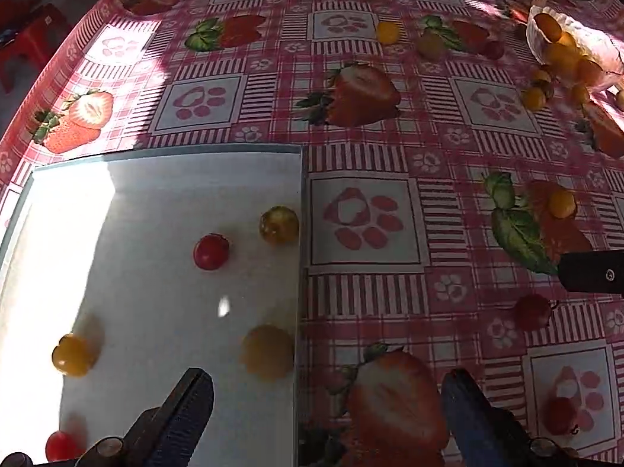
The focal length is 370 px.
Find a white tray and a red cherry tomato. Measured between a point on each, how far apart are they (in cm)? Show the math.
White tray: at (101, 238), depth ≈ 20.8 cm
Red cherry tomato: at (212, 249), depth ≈ 19.1 cm
Gap in the image plane ≈ 8.8 cm
Depth gap = 20.8 − 19.1 = 1.7 cm
Distance = √(gap in the image plane² + depth gap²) = √(8.8² + 1.7²) = 9.0 cm
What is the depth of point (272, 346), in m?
0.166
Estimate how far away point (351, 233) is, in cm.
21.4
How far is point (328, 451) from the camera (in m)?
0.168
